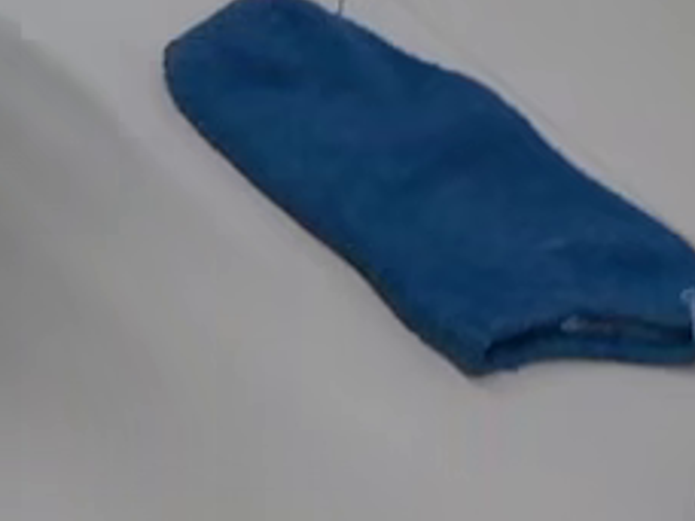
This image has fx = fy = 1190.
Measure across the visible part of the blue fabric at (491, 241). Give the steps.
Real span ≈ 16.3 cm
Edge pixels: (207, 22), (646, 361)
Apparent span = √((646 − 207)² + (361 − 22)²) = 555 px
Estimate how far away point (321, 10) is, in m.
0.376
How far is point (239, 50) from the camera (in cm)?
35.6
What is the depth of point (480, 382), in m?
0.291
